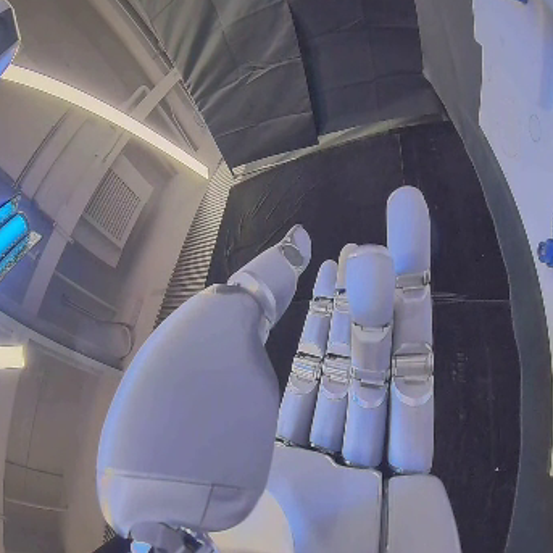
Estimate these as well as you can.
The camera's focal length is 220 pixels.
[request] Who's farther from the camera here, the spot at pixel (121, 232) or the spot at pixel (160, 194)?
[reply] the spot at pixel (160, 194)
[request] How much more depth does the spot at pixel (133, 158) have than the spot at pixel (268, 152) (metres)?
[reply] 0.38 m
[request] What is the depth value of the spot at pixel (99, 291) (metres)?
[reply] 1.42 m
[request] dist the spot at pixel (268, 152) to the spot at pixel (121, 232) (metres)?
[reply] 1.34 m
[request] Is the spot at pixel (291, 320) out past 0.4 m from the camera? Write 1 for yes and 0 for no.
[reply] 1
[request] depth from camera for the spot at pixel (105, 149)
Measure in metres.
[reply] 1.35 m
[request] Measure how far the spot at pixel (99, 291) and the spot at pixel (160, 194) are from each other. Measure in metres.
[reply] 0.91 m
